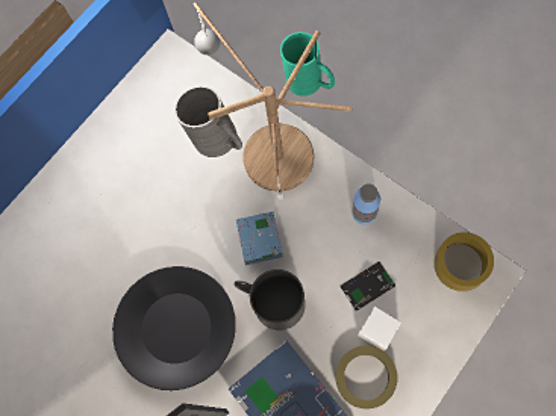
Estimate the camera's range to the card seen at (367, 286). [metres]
1.26m.
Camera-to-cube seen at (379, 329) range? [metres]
1.18m.
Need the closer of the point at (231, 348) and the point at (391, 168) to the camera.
The point at (231, 348).
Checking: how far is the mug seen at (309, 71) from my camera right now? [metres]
1.22m.
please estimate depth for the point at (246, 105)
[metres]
1.07m.
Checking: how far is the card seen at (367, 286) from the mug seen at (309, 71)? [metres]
0.39m.
